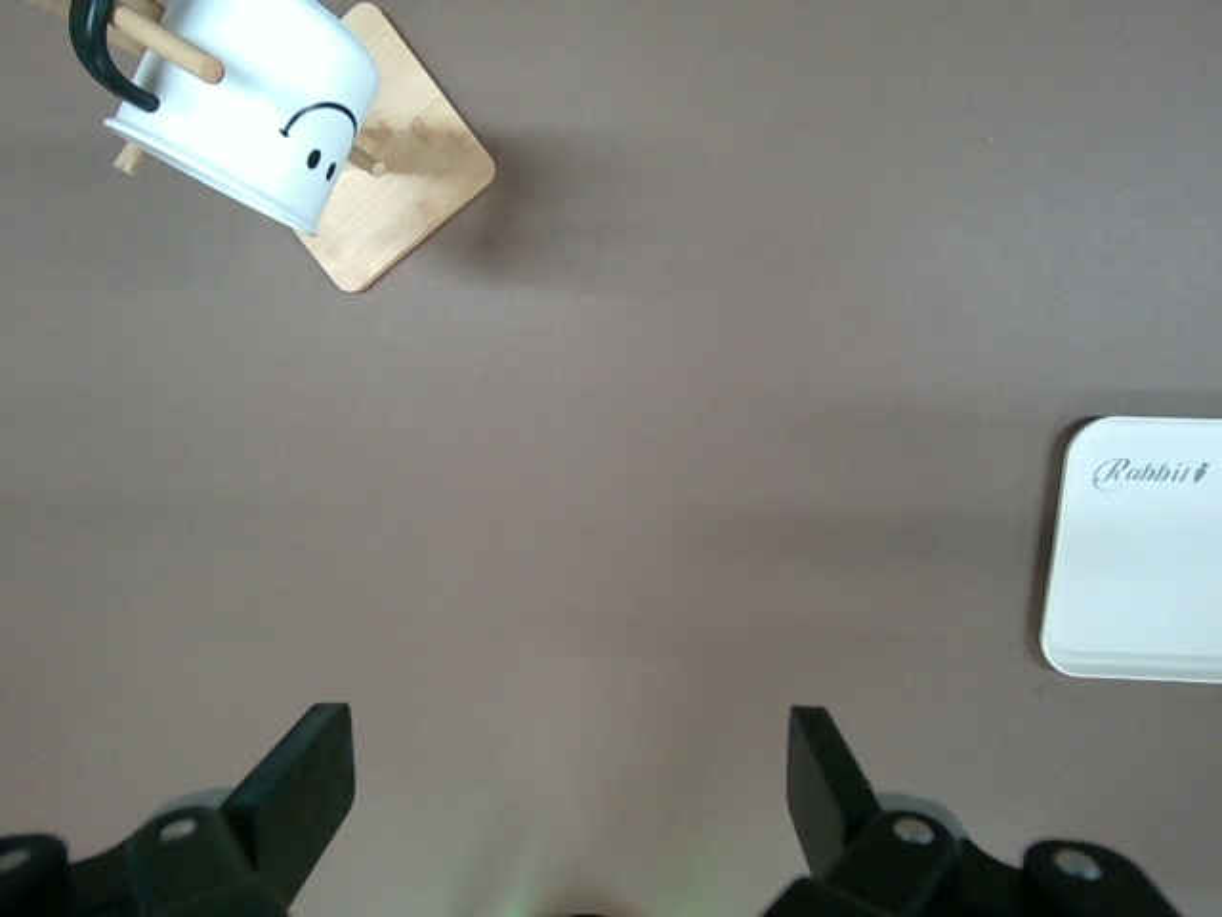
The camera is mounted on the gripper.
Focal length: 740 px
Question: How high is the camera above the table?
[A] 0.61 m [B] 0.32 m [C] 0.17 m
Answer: A

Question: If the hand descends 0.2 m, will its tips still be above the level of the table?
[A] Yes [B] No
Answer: A

